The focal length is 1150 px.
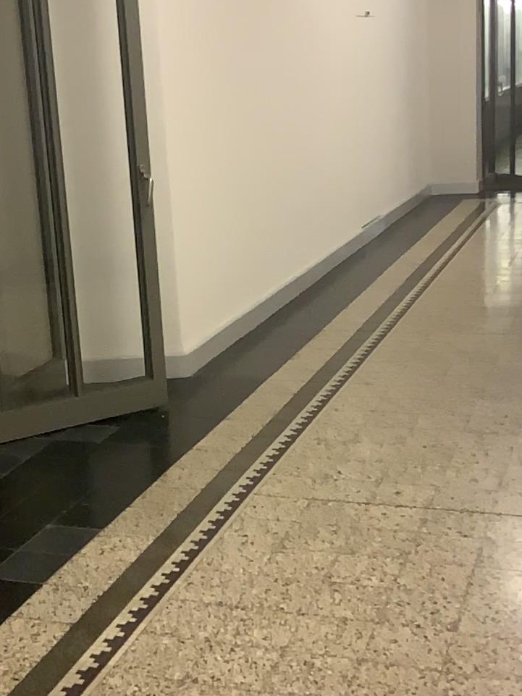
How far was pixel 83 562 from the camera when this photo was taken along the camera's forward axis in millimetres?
3536

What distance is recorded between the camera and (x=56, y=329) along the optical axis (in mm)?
4778

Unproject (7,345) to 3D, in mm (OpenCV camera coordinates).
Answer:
(-1033, -10, 4653)

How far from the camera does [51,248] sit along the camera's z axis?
470 centimetres

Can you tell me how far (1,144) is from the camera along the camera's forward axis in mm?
4570

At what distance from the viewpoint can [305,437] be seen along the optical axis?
4575mm

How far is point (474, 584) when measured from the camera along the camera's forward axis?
3.29 meters

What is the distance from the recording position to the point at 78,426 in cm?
485

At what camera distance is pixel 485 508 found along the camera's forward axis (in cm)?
381

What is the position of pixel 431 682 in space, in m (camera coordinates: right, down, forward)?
(0.40, 0.80, 2.80)

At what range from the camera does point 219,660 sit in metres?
2.95
